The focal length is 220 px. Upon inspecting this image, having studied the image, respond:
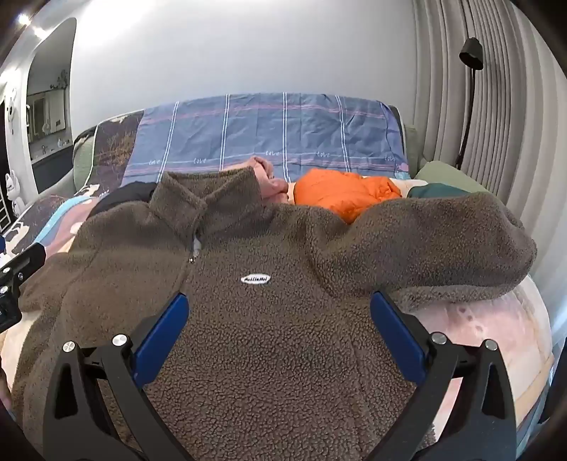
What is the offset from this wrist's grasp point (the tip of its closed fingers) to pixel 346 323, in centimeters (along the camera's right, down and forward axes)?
(6.7, 6.2, 8.0)

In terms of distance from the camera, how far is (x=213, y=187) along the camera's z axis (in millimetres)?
389

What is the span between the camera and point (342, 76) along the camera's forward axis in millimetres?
1058

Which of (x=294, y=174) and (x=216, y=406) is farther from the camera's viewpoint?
(x=294, y=174)

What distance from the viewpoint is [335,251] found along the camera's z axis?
0.930 feet

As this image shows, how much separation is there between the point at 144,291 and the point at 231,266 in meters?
0.140

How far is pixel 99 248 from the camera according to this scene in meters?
0.304

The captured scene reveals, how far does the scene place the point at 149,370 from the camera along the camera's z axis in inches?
2.41

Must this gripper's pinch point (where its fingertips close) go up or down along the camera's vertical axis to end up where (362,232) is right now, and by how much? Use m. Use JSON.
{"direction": "up", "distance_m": 0.034}

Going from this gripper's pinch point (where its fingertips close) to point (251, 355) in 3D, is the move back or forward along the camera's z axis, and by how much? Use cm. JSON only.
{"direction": "forward", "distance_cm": 6.2}

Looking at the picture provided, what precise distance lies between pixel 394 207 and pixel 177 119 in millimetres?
1171

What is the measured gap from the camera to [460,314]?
216 mm

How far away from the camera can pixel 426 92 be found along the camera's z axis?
39.95 inches

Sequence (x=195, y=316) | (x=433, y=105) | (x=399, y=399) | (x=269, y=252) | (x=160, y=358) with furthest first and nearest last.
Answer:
(x=433, y=105)
(x=269, y=252)
(x=195, y=316)
(x=399, y=399)
(x=160, y=358)

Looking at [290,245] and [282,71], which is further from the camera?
[282,71]

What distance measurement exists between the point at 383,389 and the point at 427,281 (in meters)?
0.163

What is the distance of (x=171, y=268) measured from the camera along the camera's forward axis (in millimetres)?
308

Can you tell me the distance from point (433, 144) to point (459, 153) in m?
0.246

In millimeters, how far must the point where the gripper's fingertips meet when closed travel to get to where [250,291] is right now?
161

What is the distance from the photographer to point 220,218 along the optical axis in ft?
1.220

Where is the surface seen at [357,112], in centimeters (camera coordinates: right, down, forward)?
(41.9, -64.7, 102.0)

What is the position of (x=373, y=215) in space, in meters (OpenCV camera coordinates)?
(0.131, -0.022, 0.291)

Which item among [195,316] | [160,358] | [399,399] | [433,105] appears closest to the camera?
[160,358]

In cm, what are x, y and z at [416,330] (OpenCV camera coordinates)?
(5.4, 3.9, 6.8)

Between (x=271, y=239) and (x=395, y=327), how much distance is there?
293 millimetres

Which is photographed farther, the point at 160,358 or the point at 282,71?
the point at 282,71

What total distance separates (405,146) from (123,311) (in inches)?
53.13
